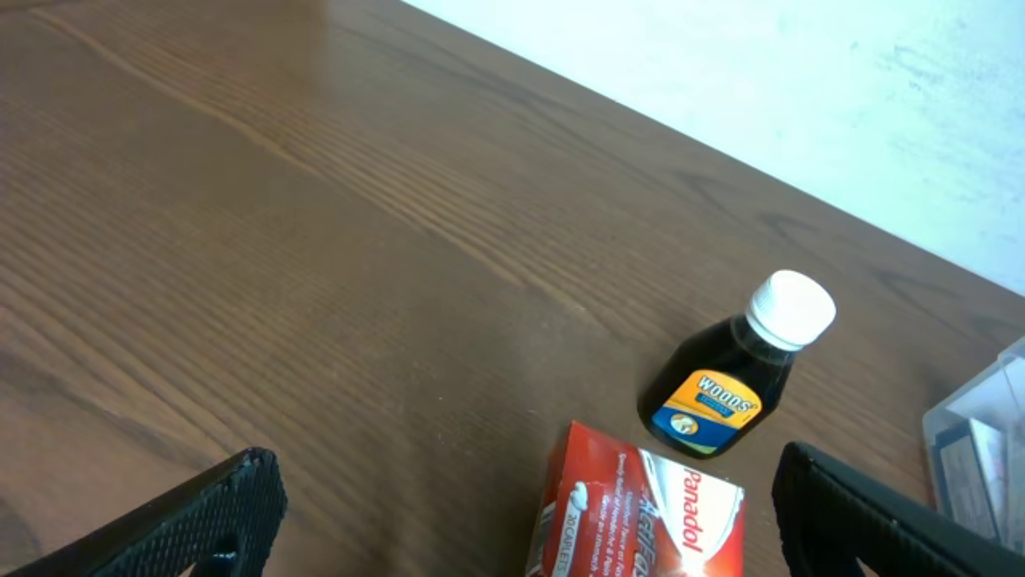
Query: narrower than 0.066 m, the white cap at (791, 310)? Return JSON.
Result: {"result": true}
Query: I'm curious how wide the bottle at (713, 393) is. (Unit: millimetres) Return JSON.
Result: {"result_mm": 48}
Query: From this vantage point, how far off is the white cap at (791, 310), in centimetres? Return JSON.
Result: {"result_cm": 21.3}
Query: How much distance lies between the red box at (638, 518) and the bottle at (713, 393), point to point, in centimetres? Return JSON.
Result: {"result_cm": 7.1}
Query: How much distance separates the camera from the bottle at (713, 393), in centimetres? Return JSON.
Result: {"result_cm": 24.7}
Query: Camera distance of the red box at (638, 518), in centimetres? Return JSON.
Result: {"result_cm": 21.3}
